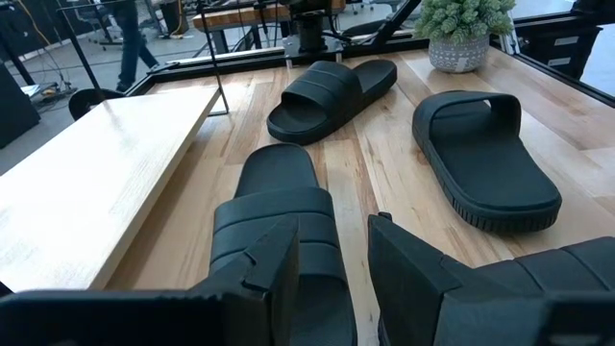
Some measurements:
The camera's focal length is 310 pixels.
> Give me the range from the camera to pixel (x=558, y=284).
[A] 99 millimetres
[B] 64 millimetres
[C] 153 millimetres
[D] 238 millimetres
[C]
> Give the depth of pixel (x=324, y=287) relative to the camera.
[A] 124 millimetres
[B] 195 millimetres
[B]
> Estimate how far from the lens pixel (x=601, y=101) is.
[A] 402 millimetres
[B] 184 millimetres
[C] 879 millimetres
[A]
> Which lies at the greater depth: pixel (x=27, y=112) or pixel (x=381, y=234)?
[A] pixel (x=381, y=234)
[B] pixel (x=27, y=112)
[B]
